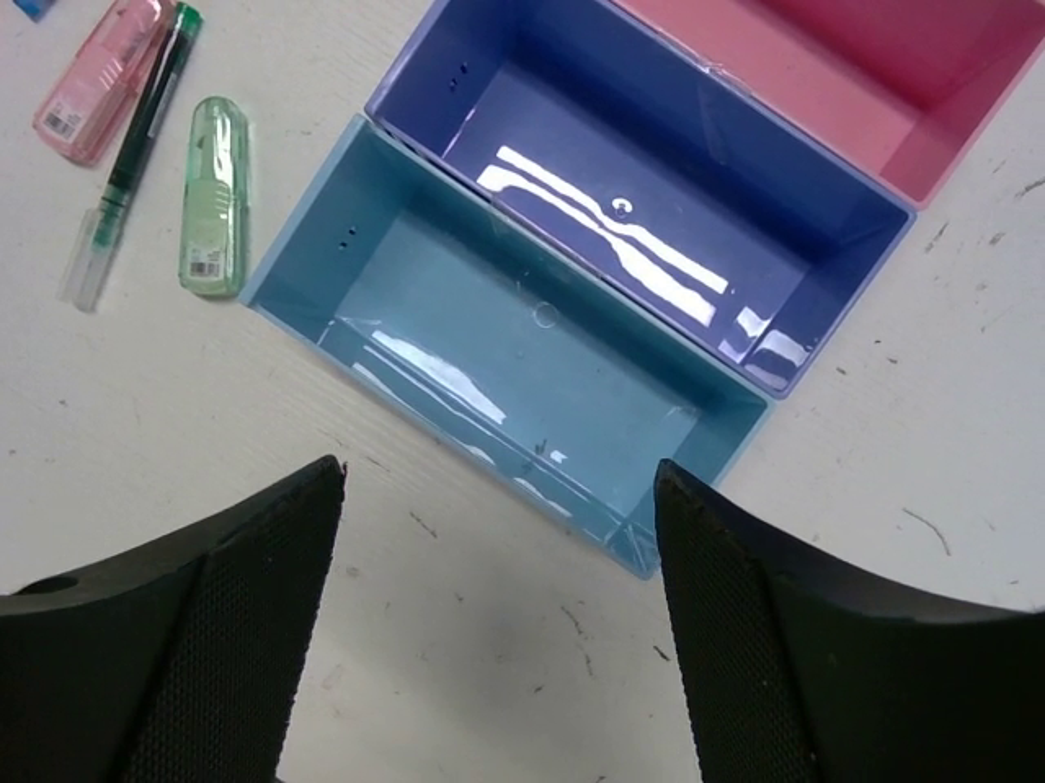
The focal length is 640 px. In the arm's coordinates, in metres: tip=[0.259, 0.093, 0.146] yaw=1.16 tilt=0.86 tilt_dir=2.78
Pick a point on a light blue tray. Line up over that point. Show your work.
Light blue tray: at (531, 366)
Spot straight below the gripper: (526, 429)
Error right in the picture ≈ 0.002 m
Error up in the picture ≈ 0.028 m
Picture right, in the arm's axes = (cos(yaw), sin(yaw)) = (cos(1.16), sin(1.16)) = (0.399, 0.917)
Picture up, in the arm's axes = (-sin(yaw), cos(yaw)) = (-0.917, 0.399)
Move = error right × picture right + error up × picture up = 0.002 × (0.399, 0.917) + 0.028 × (-0.917, 0.399) = (-0.025, 0.013) m
Target = tip + move = (0.259, 0.093) + (-0.025, 0.013) = (0.234, 0.106) m
Length of the move = √((-0.025)² + 0.013²) = 0.028 m
Already lined up (within 0.02 m)? 0.028 ≥ 0.02, so no
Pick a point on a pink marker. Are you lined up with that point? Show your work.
Pink marker: at (77, 121)
Spot straight below the gripper: (526, 429)
Error right in the picture ≈ -0.197 m
Error up in the picture ≈ 0.132 m
Picture right, in the arm's axes = (cos(yaw), sin(yaw)) = (cos(1.16), sin(1.16)) = (0.399, 0.917)
Picture up, in the arm's axes = (-sin(yaw), cos(yaw)) = (-0.917, 0.399)
Move = error right × picture right + error up × picture up = -0.197 × (0.399, 0.917) + 0.132 × (-0.917, 0.399) = (-0.200, -0.128) m
Target = tip + move = (0.259, 0.093) + (-0.200, -0.128) = (0.059, -0.035) m
Length of the move = √((-0.200)² + (-0.128)²) = 0.237 m
Lined up (within 0.02 m)? 0.237 ≥ 0.02, so no
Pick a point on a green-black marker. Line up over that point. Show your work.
Green-black marker: at (103, 224)
Spot straight below the gripper: (526, 429)
Error right in the picture ≈ -0.188 m
Error up in the picture ≈ 0.089 m
Picture right, in the arm's axes = (cos(yaw), sin(yaw)) = (cos(1.16), sin(1.16)) = (0.399, 0.917)
Picture up, in the arm's axes = (-sin(yaw), cos(yaw)) = (-0.917, 0.399)
Move = error right × picture right + error up × picture up = -0.188 × (0.399, 0.917) + 0.089 × (-0.917, 0.399) = (-0.157, -0.137) m
Target = tip + move = (0.259, 0.093) + (-0.157, -0.137) = (0.102, -0.044) m
Length of the move = √((-0.157)² + (-0.137)²) = 0.208 m
Already lined up (within 0.02 m)? 0.208 ≥ 0.02, so no
